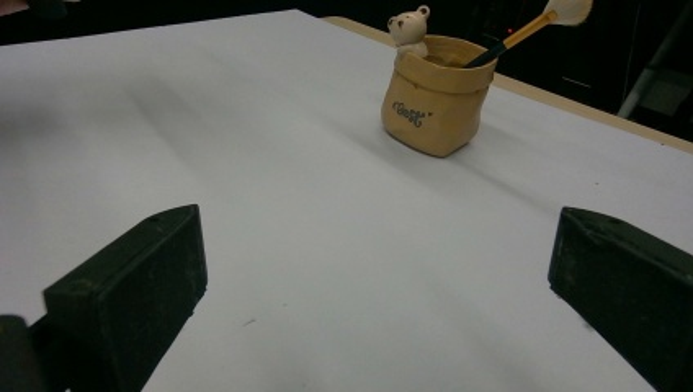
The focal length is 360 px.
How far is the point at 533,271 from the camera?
0.684 feet

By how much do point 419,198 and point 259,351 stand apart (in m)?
0.149

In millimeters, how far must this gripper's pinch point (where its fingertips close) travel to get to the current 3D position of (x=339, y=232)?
117

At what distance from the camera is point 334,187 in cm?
26.3

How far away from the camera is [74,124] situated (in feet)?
1.045

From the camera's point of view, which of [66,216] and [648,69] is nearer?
[66,216]

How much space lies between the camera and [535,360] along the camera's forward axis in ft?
0.548

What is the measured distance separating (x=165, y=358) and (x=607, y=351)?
0.687 feet

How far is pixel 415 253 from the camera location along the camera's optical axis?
21.5 centimetres

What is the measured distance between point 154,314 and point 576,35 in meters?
1.923

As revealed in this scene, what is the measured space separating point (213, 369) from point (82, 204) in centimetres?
16.0

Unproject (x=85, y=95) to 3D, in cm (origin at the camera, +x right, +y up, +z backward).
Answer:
(-26.9, 10.3, -36.5)

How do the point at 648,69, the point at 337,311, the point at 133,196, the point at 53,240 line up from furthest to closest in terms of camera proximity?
the point at 648,69 → the point at 133,196 → the point at 53,240 → the point at 337,311

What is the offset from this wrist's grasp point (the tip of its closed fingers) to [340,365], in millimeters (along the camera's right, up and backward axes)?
(-11, -71, -50)

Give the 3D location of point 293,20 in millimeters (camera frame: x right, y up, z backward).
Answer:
(-91, 305, -615)

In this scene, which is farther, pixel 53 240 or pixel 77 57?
pixel 77 57

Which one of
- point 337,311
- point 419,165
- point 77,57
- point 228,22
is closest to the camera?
point 337,311

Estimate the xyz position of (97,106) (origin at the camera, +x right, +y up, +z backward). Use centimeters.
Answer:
(-24.3, 8.7, -34.5)

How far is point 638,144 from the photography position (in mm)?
327

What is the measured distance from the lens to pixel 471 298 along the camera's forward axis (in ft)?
0.633

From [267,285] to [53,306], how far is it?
0.473ft

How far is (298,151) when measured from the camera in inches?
11.75

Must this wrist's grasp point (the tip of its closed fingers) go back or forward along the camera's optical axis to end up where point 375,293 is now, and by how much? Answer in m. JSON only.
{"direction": "forward", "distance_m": 0.081}

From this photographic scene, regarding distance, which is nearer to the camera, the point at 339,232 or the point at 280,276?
the point at 280,276

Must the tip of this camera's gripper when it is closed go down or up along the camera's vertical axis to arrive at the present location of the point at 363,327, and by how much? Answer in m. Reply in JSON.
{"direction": "down", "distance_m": 0.059}

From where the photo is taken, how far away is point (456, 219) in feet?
0.790

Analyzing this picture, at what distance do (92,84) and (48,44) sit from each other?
169mm
